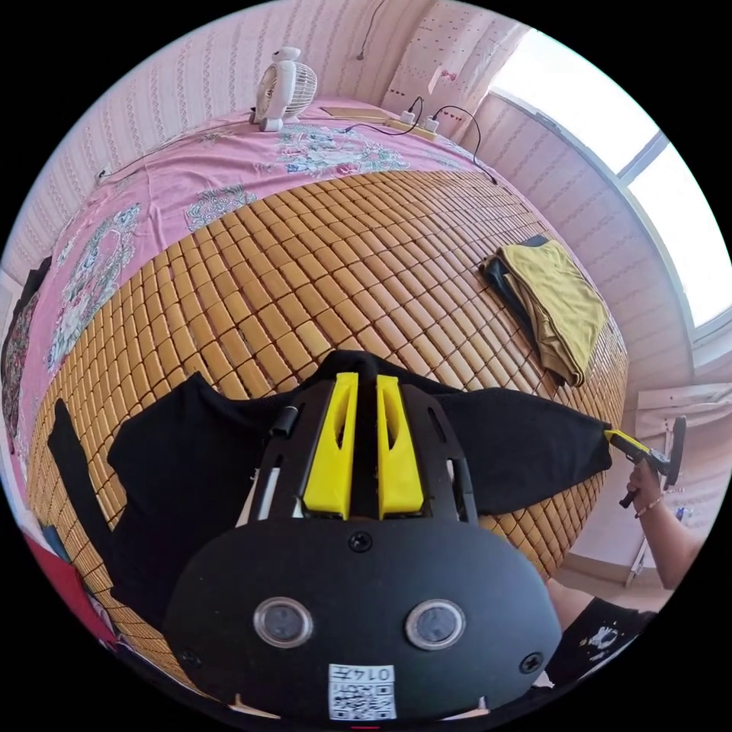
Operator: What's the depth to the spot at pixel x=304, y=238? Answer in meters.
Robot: approx. 0.252 meters
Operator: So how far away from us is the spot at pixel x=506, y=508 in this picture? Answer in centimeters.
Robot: approx. 20.0 centimeters
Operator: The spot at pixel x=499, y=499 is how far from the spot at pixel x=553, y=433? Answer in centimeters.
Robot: approx. 14.7 centimeters
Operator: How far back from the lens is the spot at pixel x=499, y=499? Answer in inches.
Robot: approx. 7.8 inches
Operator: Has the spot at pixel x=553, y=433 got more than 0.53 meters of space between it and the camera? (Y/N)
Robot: N
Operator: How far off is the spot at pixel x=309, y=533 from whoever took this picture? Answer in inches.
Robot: approx. 1.9 inches
